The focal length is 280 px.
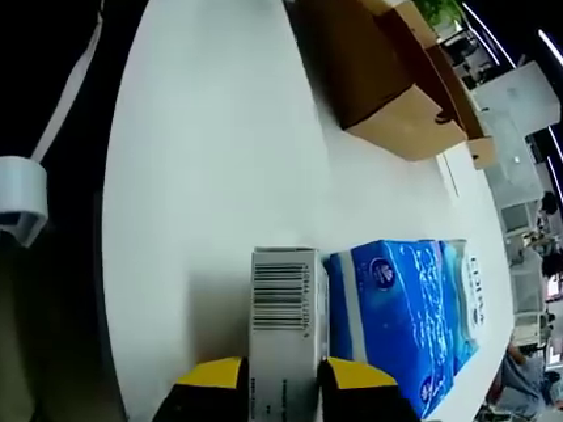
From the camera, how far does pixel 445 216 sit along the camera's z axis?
1.267ft

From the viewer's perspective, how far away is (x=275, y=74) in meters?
0.24

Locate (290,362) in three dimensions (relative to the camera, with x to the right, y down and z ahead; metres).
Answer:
(0.004, 0.059, 0.097)

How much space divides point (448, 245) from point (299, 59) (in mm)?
248

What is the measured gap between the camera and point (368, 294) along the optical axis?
0.16 metres

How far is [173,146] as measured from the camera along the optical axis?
15.8cm

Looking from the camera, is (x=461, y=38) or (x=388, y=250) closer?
(x=388, y=250)

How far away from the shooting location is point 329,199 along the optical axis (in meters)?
0.22

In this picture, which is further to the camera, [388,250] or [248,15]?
[248,15]

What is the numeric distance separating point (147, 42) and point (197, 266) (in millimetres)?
177

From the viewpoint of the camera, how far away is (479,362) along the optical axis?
36.8cm

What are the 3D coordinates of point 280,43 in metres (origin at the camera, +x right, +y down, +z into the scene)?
(0.001, -0.188, 0.270)

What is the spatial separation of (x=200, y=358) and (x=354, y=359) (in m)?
0.10

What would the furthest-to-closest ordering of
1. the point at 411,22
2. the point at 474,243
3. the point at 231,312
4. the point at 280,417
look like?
the point at 474,243 > the point at 411,22 > the point at 231,312 > the point at 280,417

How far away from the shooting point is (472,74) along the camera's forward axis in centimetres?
396.3

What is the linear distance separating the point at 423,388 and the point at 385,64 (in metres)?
0.27

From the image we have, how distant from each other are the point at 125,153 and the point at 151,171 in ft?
0.06

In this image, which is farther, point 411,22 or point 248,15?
point 411,22

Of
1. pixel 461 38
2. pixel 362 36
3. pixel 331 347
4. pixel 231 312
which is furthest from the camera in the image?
pixel 461 38

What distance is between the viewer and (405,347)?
0.14 m

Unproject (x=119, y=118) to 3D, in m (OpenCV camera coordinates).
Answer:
(-0.097, -0.059, 0.142)

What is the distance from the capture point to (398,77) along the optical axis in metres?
0.22

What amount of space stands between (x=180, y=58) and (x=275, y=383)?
0.22 meters
